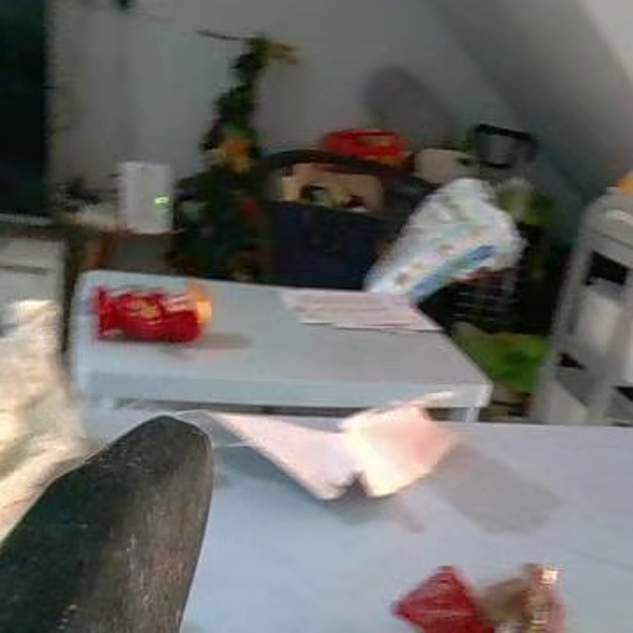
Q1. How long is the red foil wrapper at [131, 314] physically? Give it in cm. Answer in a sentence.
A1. I make the red foil wrapper at [131, 314] about 17.4 cm.

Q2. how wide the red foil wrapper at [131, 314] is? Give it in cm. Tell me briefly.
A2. The red foil wrapper at [131, 314]: about 8.4 cm.

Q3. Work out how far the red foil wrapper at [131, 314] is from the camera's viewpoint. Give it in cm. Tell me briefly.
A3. Estimated at 111.5 cm.

